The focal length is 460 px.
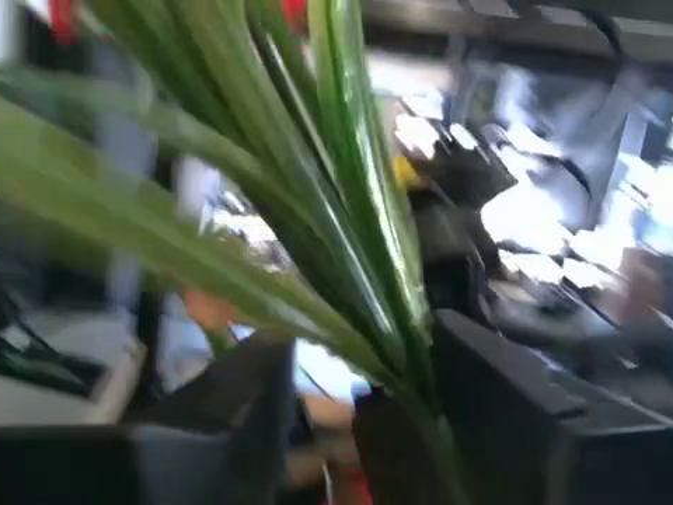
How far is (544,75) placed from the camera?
2.587 metres

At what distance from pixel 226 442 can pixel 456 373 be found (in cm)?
5.1

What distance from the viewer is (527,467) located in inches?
2.63

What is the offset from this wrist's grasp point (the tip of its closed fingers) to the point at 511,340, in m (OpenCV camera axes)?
(0.328, 0.151, 0.774)

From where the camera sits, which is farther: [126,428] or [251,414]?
[251,414]

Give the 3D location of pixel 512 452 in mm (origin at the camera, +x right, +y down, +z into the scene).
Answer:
(27, 31, 71)

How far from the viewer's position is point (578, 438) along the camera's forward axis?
0.181ft

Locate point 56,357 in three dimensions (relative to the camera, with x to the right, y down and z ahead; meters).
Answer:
(-0.409, 0.152, 0.650)

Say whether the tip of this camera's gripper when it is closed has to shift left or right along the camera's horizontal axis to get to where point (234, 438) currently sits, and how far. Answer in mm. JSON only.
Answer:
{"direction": "left", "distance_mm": 22}

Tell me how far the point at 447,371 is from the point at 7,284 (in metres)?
0.710

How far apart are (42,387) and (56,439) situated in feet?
2.308

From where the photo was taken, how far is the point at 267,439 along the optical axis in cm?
8.0

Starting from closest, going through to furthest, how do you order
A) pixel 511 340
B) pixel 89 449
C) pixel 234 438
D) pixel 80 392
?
pixel 89 449, pixel 234 438, pixel 80 392, pixel 511 340

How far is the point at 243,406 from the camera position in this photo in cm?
6.4

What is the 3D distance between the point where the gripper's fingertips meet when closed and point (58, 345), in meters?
0.688

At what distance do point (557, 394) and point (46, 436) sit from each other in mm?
63

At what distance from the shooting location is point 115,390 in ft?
1.811

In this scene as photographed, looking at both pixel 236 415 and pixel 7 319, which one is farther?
pixel 7 319

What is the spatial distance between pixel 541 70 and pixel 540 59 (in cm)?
6.2

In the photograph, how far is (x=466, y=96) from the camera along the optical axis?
102.37 inches

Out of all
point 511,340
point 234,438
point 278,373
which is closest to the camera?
point 234,438

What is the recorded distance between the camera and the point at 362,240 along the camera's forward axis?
0.105 meters

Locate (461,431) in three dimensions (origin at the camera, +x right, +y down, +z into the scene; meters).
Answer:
(0.024, 0.035, 0.089)

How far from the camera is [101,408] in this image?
54.1 centimetres

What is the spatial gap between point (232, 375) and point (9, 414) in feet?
2.064

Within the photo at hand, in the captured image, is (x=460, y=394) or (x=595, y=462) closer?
(x=595, y=462)

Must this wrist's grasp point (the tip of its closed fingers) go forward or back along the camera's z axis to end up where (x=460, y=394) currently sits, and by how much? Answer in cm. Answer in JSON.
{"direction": "back", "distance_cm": 1.9}
